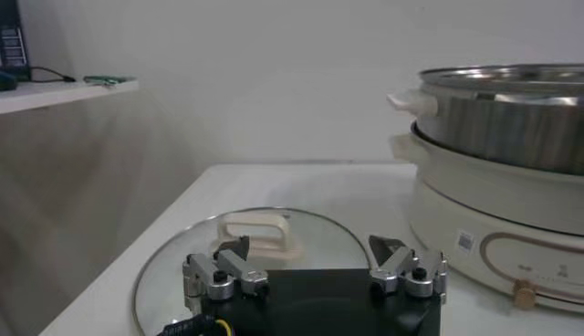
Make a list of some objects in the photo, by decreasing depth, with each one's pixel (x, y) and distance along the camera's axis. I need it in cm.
glass pot lid: [182, 235]; 45.3 cm
white shelf: [26, 96]; 38.1 cm
white electric cooker: [514, 231]; 28.0 cm
stainless steel steamer pot: [527, 116]; 24.5 cm

